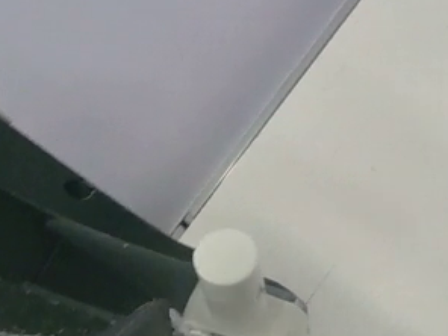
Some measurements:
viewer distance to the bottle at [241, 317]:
16.3 centimeters
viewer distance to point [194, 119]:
76.8 centimeters
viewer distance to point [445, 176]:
54.3 centimeters
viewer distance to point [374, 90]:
65.1 centimeters
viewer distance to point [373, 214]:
57.5 centimeters
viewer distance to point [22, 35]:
62.7 centimeters
